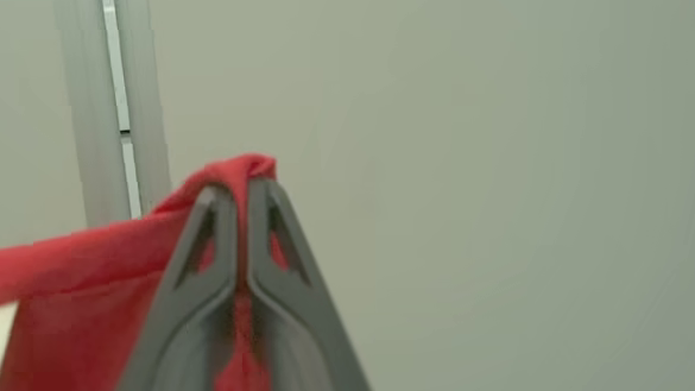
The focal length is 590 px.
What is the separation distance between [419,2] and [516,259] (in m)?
0.230

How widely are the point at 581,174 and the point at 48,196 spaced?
0.461m

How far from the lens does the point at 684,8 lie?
1.738 feet

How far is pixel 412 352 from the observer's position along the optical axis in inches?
21.10

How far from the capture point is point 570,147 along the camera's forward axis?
20.96 inches

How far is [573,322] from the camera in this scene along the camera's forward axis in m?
0.542

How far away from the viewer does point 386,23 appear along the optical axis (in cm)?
51.4

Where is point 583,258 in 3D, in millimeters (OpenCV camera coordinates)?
(189, 50, 539)

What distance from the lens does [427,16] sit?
0.516m

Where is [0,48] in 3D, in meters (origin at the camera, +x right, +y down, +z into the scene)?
(-0.317, -0.135, 0.482)

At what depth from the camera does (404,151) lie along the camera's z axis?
1.719ft

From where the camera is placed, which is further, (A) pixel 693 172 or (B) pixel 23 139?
(A) pixel 693 172

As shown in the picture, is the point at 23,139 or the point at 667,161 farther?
the point at 667,161

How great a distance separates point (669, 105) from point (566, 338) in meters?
0.208

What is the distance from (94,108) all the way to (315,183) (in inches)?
8.34

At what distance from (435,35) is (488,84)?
61mm

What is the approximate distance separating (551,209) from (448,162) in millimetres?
91

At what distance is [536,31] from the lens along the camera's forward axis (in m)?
0.523

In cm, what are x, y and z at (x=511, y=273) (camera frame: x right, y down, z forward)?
(13.2, 6.4, 53.6)

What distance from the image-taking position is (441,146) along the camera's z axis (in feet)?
1.724
